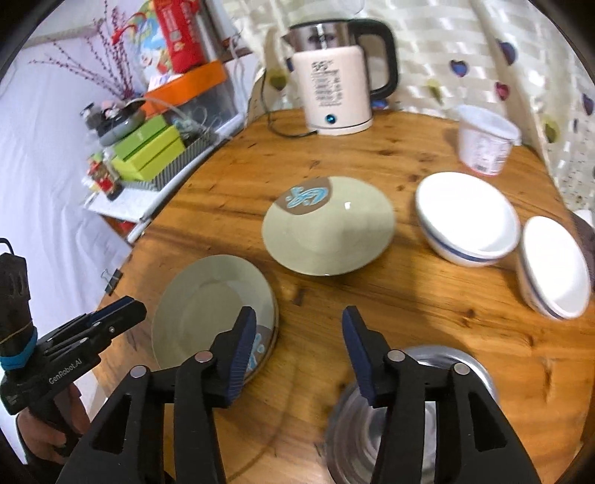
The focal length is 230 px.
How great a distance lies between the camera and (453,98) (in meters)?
0.357

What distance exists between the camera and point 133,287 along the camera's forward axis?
0.290m

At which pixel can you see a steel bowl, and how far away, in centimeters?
(357, 437), 12.1 centimeters

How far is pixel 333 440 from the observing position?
0.111 meters

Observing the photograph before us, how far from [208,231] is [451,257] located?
30.4 centimetres

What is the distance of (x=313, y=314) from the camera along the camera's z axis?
0.210 meters

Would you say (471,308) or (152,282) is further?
(152,282)

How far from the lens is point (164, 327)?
22.1 cm

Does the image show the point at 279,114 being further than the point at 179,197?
Yes

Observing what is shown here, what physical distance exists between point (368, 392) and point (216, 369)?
0.056 meters

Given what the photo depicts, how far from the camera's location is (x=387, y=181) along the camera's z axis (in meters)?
0.292

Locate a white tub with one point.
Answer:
(483,138)

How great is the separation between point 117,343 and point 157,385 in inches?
11.28

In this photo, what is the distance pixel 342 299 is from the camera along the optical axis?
0.212 meters

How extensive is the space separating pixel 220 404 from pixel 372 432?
13.6cm

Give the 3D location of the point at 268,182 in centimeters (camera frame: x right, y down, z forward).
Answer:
(-4.5, -10.9, 34.8)

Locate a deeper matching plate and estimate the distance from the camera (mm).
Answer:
[327, 231], 255 mm

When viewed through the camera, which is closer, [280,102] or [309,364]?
[309,364]

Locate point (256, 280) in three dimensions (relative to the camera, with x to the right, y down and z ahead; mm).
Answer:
(-42, 28, 228)

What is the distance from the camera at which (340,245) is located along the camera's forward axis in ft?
0.784
